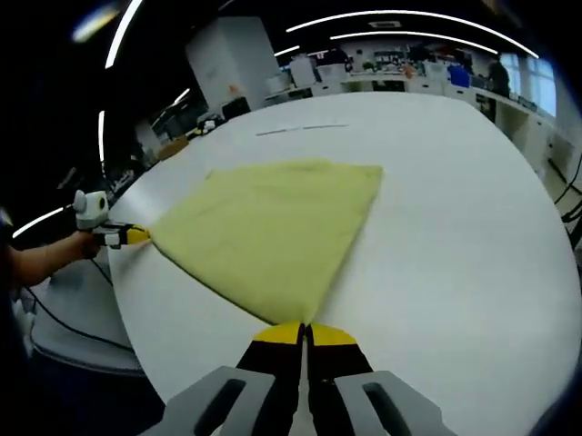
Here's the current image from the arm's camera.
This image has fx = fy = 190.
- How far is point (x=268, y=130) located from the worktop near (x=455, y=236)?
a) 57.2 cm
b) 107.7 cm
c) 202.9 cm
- a) 57.2 cm
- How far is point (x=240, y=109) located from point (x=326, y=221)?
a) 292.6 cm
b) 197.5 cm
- a) 292.6 cm
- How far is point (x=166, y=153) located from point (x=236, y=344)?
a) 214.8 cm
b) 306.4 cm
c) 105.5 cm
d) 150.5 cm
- d) 150.5 cm
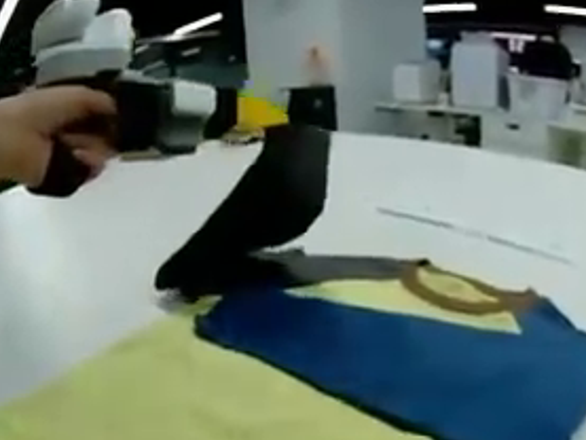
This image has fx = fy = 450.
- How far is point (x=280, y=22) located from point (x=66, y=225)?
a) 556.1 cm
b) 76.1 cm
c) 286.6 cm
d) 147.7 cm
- c) 286.6 cm
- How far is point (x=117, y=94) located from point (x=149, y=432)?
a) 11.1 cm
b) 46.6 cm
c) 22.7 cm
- c) 22.7 cm
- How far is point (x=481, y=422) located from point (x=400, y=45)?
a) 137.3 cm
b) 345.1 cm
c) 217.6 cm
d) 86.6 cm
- b) 345.1 cm
